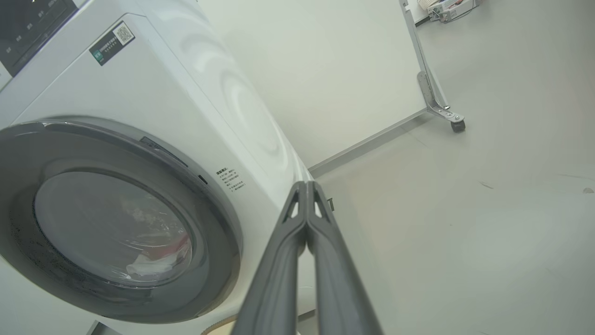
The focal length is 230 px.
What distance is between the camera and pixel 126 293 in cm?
47.9

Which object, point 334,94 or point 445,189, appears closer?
point 445,189

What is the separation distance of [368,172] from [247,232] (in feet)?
2.08

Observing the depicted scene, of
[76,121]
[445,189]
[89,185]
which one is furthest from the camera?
[445,189]

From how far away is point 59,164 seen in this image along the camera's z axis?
0.34m

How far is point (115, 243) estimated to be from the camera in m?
0.48

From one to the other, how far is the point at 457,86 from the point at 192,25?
1.15 meters

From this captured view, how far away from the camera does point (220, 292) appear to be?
0.45 m

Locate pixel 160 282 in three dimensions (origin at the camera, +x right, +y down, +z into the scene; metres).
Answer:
(-0.297, 0.209, 0.489)

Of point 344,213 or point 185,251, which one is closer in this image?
point 185,251

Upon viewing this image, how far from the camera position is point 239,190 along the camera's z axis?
14.95 inches

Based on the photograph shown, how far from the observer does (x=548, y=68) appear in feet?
2.52

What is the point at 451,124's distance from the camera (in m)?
0.80

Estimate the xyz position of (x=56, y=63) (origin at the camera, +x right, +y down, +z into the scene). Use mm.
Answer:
(-316, -160, 283)

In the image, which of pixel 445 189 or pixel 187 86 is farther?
pixel 445 189

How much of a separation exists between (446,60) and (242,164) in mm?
1595

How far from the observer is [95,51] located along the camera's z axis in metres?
0.28

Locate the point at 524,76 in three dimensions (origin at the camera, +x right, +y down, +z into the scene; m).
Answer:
(0.863, -0.417, 0.825)

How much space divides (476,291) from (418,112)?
709 mm

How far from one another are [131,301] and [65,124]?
1.248ft

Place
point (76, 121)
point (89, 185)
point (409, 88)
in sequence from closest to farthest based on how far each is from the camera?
point (76, 121)
point (89, 185)
point (409, 88)

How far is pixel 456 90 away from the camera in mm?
1025

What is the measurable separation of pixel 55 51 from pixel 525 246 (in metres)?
0.82
